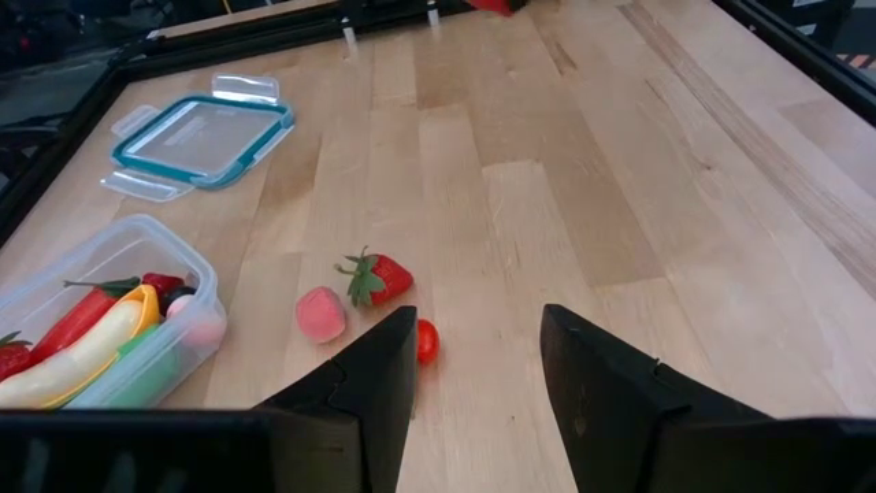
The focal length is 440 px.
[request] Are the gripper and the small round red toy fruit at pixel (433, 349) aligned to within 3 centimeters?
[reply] nope
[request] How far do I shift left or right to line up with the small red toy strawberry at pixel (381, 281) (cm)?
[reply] left 4.7 centimeters
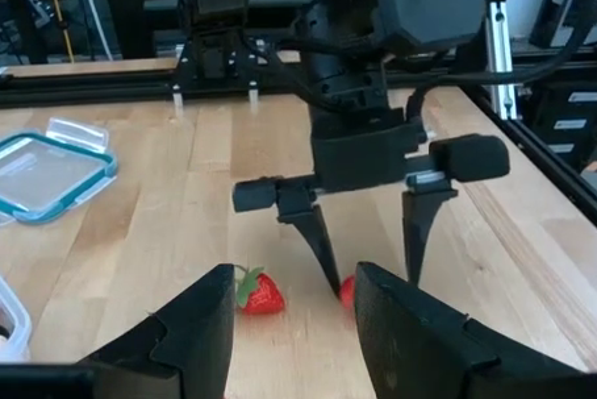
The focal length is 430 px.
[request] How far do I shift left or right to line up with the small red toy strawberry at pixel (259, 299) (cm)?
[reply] left 0.7 centimeters
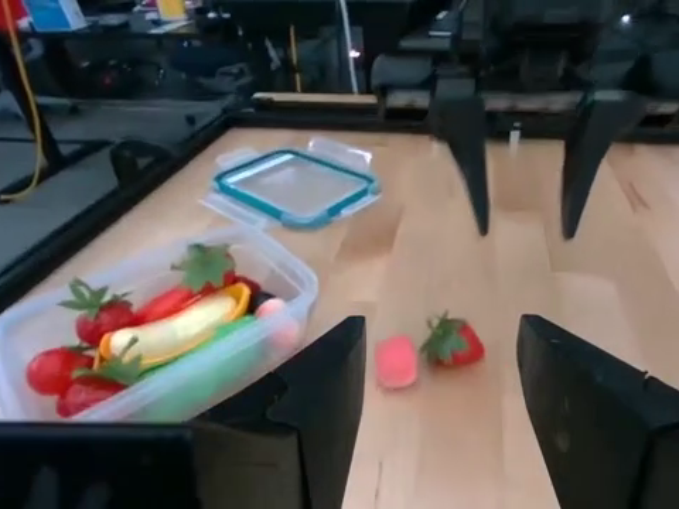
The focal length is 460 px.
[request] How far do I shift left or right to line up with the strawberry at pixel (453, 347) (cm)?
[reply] right 2.7 centimeters
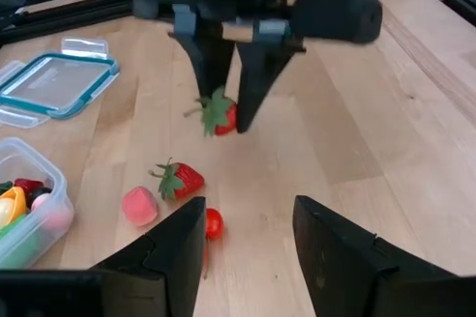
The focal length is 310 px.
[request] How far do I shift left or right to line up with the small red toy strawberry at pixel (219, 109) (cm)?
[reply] left 1.4 centimeters
